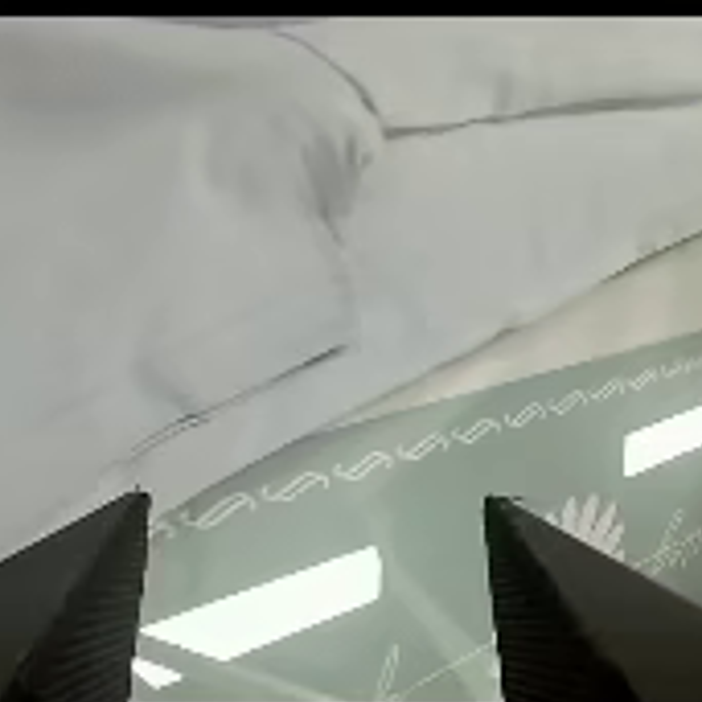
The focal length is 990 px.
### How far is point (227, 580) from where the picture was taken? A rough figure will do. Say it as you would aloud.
three hundred forty-two millimetres

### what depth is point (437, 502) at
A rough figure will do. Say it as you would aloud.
four hundred eighteen millimetres

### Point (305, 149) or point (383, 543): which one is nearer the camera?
point (305, 149)

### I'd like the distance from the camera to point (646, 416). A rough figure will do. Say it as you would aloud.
five hundred thirty millimetres

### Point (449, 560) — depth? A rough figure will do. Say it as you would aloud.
four hundred thirty-three millimetres

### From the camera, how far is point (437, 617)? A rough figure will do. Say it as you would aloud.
four hundred thirty-five millimetres

